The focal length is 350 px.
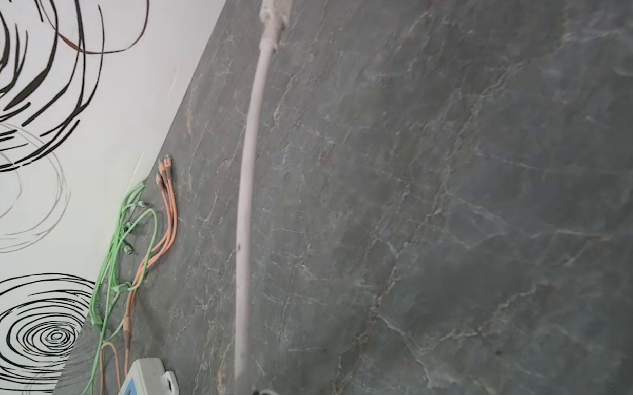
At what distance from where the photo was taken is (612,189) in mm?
159

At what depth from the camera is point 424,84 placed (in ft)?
0.71

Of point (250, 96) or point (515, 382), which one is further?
point (250, 96)

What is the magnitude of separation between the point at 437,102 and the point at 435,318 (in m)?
0.11

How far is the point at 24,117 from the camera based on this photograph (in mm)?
367

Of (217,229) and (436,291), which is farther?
(217,229)

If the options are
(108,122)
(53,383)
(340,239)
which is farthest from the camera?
(53,383)

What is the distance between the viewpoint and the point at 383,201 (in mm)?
217

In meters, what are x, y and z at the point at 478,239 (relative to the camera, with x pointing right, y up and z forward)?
(0.073, -0.019, 0.182)

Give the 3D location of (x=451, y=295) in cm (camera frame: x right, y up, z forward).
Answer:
(6.3, -4.5, 18.3)

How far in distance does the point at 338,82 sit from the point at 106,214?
427 millimetres

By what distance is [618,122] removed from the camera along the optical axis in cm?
16.3

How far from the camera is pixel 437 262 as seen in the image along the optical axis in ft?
0.63

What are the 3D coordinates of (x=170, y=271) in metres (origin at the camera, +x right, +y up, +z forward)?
(-0.165, -0.078, 0.360)

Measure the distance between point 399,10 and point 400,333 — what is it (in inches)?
7.22

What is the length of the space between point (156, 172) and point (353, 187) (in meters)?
0.32

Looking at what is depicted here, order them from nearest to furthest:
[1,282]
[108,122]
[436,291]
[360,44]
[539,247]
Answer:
[539,247] → [436,291] → [360,44] → [108,122] → [1,282]

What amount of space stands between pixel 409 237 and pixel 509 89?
79 millimetres

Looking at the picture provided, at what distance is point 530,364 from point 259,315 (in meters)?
0.17

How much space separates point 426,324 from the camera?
0.19m

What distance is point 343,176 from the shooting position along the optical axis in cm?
23.9

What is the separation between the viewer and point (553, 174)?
17.1 centimetres

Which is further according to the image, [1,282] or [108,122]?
[1,282]
